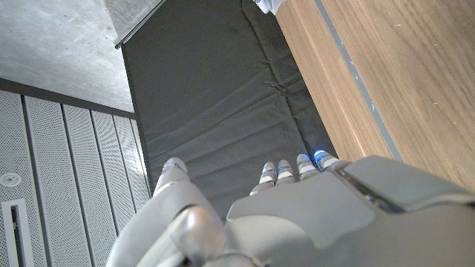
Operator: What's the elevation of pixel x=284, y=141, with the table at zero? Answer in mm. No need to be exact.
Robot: 119mm.
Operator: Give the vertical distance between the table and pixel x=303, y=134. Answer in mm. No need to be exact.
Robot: 50mm.
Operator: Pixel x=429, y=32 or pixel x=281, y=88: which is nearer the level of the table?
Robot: Pixel x=429, y=32.
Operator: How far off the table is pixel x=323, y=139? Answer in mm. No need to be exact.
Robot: 0mm.
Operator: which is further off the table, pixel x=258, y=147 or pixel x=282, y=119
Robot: Pixel x=258, y=147.
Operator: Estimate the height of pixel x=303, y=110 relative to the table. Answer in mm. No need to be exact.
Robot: 19mm.
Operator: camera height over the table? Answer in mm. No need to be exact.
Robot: 153mm.
